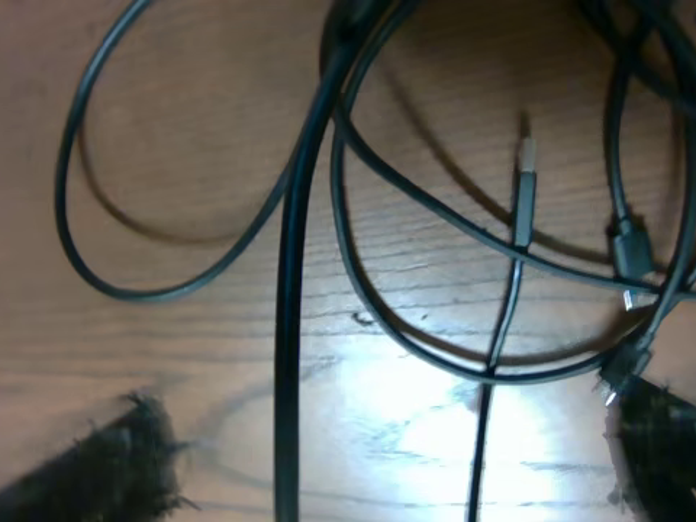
Question: Tell which is farther away: pixel <5, 334> or pixel <161, 150>.
A) pixel <5, 334>
B) pixel <161, 150>
Answer: A) pixel <5, 334>

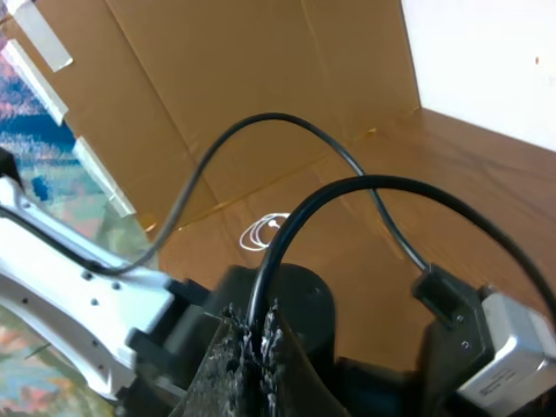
Question: Tell which is farther away: pixel <9, 373> or pixel <302, 56>.
A) pixel <302, 56>
B) pixel <9, 373>
Answer: B) pixel <9, 373>

